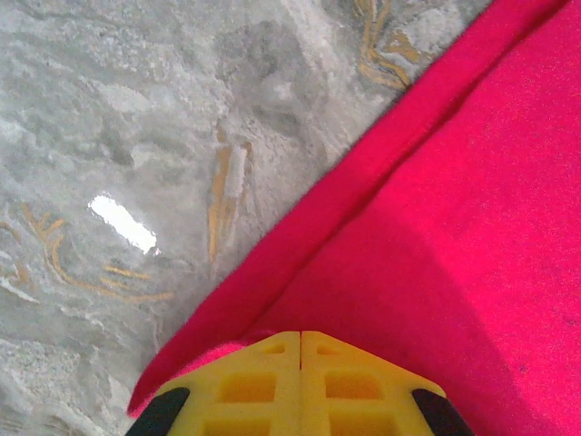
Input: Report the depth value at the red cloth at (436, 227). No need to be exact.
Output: Roughly 15 centimetres.
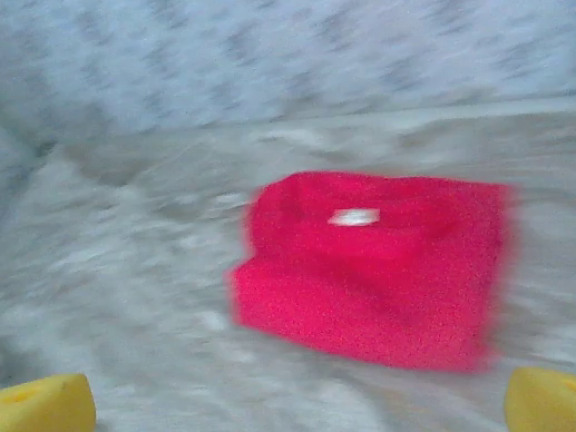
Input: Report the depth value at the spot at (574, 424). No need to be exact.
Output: Roughly 7 centimetres.
